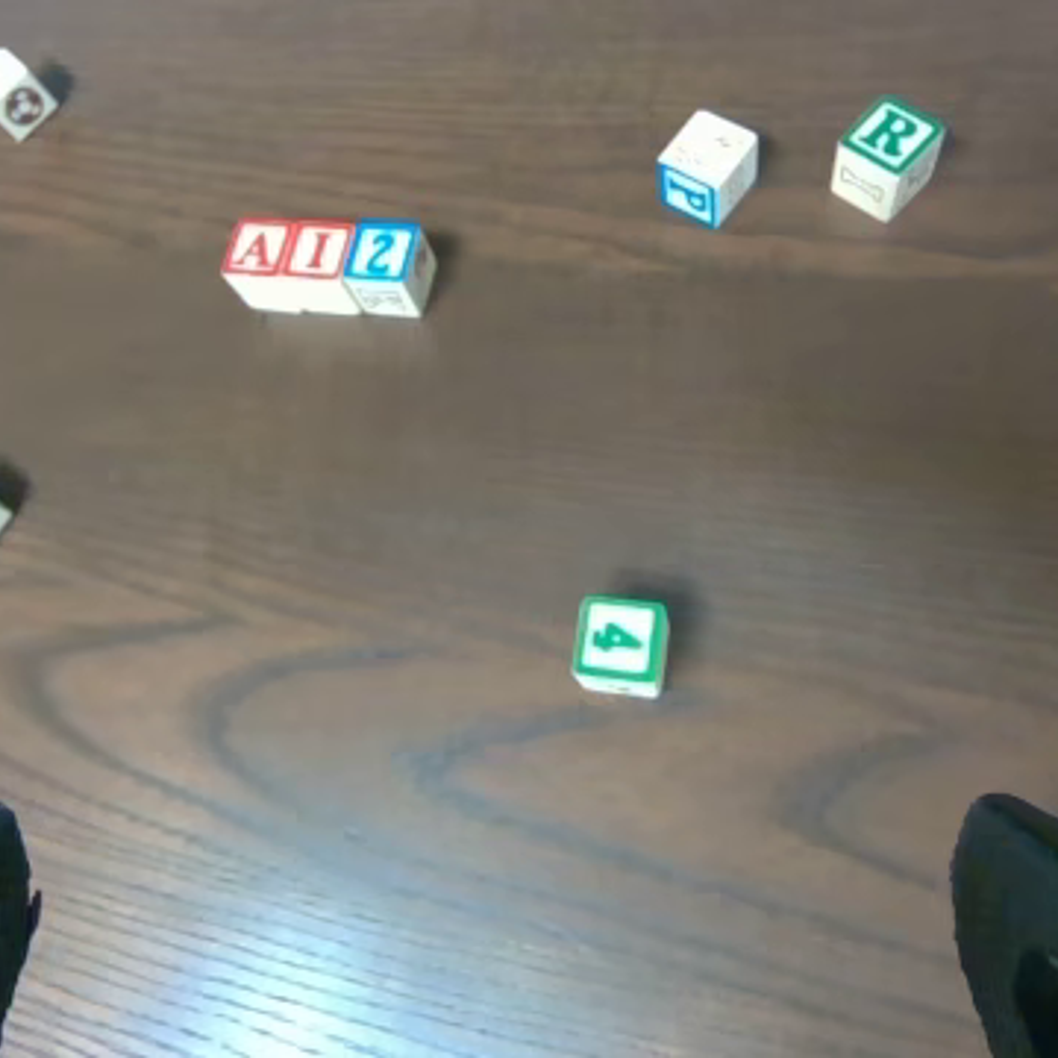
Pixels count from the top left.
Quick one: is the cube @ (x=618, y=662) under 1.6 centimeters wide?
No
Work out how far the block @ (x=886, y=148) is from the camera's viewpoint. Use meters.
I'd say 0.374 meters.
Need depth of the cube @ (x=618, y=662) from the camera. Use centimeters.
About 33.6 centimeters.
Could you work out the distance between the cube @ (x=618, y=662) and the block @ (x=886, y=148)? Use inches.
About 9.0 inches apart.
